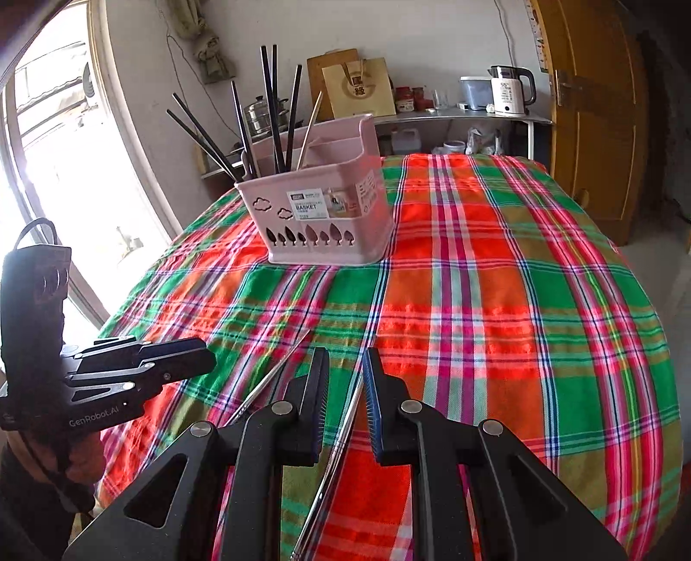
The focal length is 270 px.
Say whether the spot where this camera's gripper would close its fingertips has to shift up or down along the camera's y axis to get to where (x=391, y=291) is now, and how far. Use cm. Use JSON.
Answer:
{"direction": "up", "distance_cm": 3.5}

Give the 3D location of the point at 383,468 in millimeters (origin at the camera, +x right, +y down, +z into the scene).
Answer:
(24, 107, 131)

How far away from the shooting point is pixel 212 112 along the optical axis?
4.194 feet

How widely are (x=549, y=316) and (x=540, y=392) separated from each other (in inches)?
2.72

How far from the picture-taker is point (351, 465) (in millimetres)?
137

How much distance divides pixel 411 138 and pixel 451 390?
1454mm

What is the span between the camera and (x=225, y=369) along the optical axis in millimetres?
215

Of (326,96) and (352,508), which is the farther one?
(326,96)

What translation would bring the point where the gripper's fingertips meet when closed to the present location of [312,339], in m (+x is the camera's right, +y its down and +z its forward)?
(-0.027, 0.005, 0.091)

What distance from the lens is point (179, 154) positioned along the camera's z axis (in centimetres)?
113.8

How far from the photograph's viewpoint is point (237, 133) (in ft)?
4.98

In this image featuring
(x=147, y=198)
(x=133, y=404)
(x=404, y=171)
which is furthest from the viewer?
(x=147, y=198)

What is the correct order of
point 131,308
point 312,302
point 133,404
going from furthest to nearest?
point 131,308
point 312,302
point 133,404

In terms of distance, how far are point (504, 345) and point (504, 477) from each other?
0.15m

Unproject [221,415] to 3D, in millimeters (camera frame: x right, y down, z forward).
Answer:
(-98, 102, 181)

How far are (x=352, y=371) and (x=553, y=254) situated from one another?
0.24m

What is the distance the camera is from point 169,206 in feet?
3.85

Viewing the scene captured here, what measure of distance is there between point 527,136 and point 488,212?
1.05 m

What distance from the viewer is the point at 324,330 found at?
0.736 ft

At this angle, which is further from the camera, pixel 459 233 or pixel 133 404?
pixel 459 233

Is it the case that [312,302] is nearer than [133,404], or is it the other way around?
[133,404]

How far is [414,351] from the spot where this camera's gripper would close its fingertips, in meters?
0.08

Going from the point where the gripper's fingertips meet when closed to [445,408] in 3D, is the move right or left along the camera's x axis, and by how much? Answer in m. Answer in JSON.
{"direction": "right", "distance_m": 0.064}

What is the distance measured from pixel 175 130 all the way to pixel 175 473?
1655mm

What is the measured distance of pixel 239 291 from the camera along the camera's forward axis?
294 mm

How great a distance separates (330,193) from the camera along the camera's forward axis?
233 mm

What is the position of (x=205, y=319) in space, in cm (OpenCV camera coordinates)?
(-15.8, 3.4, 27.4)
